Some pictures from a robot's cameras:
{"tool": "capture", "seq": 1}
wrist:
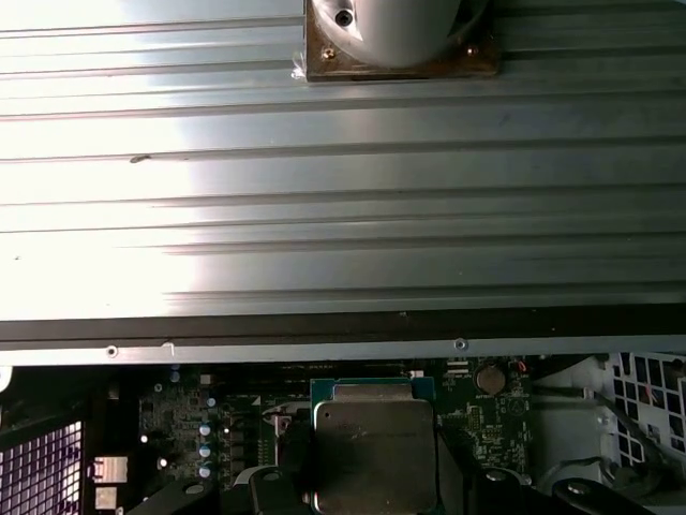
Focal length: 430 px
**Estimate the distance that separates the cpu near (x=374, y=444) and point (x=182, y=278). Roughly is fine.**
Measured point to point, the cpu near (x=374, y=444) and point (x=182, y=278) are 26 cm apart.

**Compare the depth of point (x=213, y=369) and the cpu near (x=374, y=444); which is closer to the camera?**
Looking at point (x=213, y=369) and the cpu near (x=374, y=444), the camera sits closer to the cpu near (x=374, y=444).

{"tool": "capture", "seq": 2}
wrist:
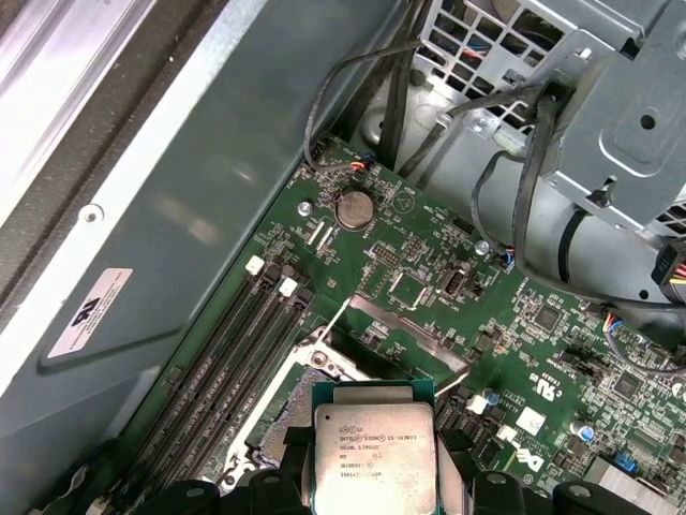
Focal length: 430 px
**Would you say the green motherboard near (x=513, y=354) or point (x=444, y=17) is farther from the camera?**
For the green motherboard near (x=513, y=354) versus point (x=444, y=17), the deeper object is the green motherboard near (x=513, y=354).

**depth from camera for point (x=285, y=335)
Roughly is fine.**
The distance between the camera and point (x=285, y=335) comes out to 23 cm.

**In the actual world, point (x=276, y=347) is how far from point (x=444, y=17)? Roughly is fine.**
Between point (x=276, y=347) and point (x=444, y=17), the distance is 18 cm.

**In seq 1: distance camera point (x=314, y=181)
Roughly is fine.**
The camera sees point (x=314, y=181) at a depth of 35 cm.

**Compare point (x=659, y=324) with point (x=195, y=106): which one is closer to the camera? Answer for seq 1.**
Of point (x=659, y=324) and point (x=195, y=106), the camera is closer to point (x=659, y=324).

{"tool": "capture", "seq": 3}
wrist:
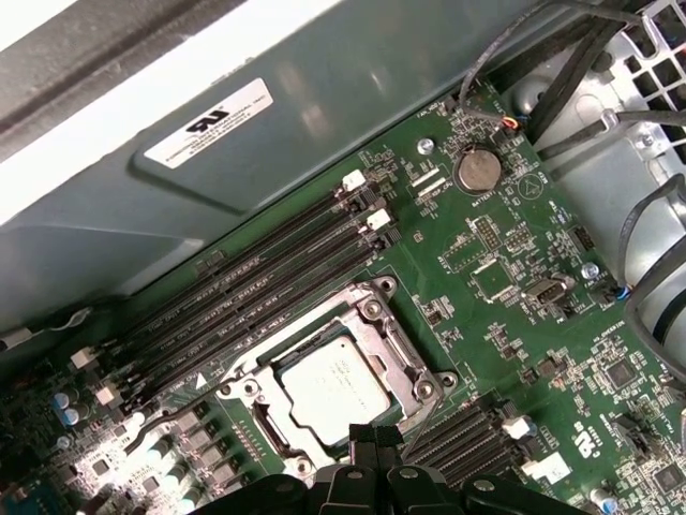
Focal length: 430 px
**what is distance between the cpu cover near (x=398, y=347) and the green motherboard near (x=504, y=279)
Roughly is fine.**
distance from the cpu cover near (x=398, y=347) to the green motherboard near (x=504, y=279) is roughly 6 cm

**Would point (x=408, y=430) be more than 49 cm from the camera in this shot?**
Nope

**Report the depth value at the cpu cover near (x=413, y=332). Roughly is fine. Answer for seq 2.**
Seen from the camera, the cpu cover near (x=413, y=332) lies at a depth of 23 cm.

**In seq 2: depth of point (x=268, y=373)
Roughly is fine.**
Point (x=268, y=373) sits 23 cm from the camera.

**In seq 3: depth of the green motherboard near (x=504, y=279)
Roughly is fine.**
The camera sees the green motherboard near (x=504, y=279) at a depth of 21 cm.

